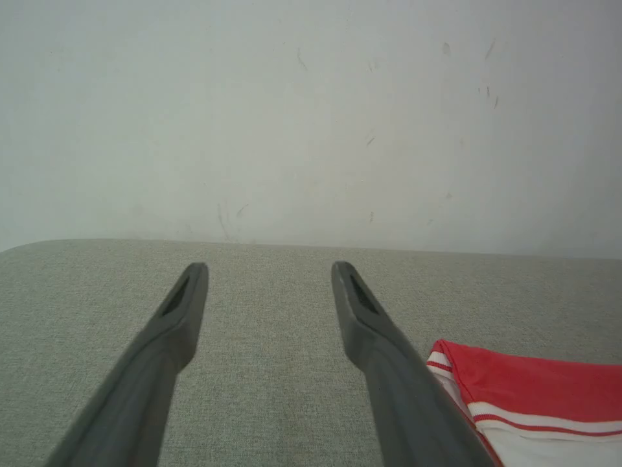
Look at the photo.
[request] Is the point at (245, 412) more than 50 centimetres from where the picture was taken?
[reply] Nope.
[request] Tell me the distance from the viewpoint to the point at (331, 133).
[reply] 48 centimetres.
[request] The point at (257, 235) — depth?
[reply] 56 centimetres.
[request] i need the depth for the point at (573, 149)
[reply] 53 centimetres.
